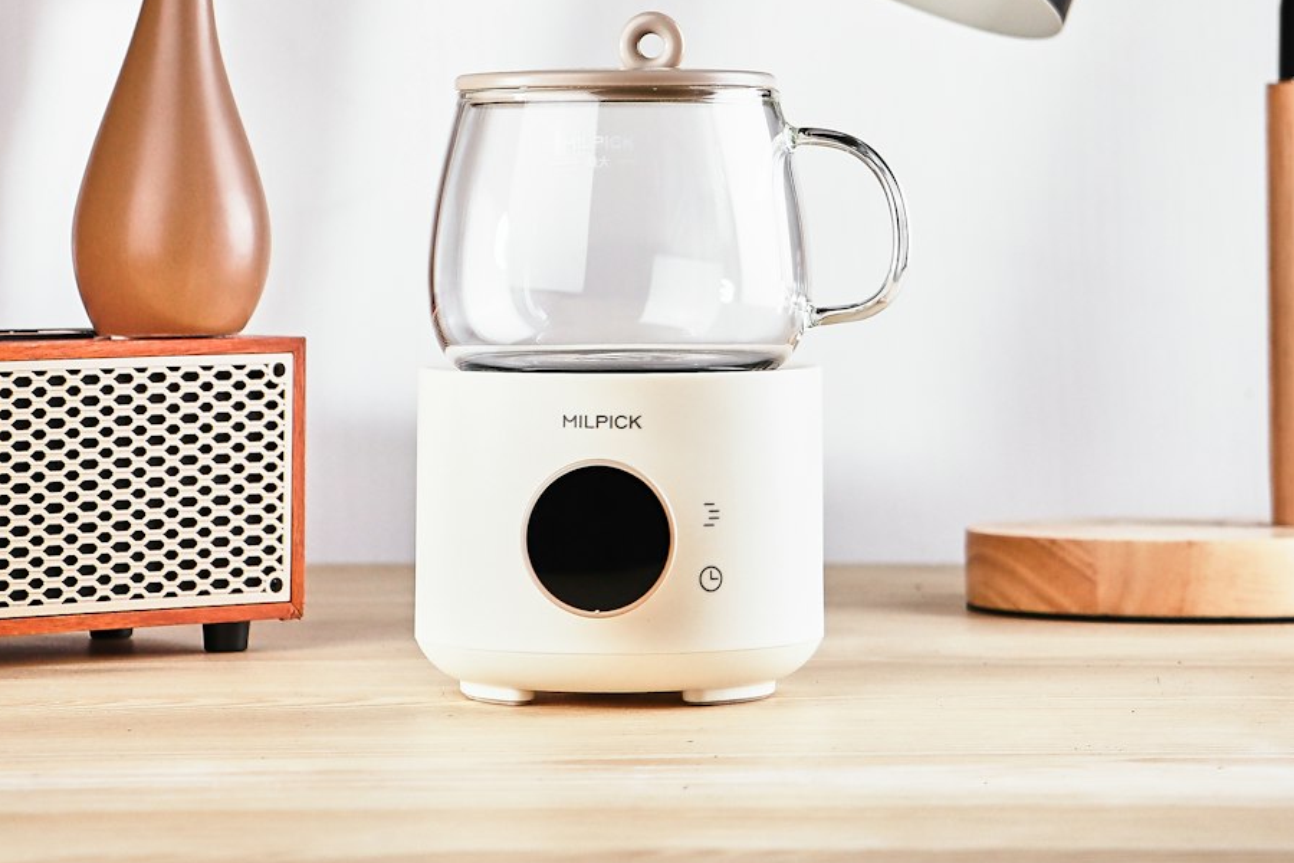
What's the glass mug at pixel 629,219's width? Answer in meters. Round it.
Roughly 0.15 meters.
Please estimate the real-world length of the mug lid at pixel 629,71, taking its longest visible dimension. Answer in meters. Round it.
0.10 meters or so.
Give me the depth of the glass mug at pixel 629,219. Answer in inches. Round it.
Its depth is about 37 inches.
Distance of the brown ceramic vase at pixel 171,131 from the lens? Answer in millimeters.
I'd estimate 1042 millimeters.
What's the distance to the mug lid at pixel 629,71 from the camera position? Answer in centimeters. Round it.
The depth is 94 centimeters.
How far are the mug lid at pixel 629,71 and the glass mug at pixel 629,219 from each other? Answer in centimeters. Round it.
Just about 5 centimeters.
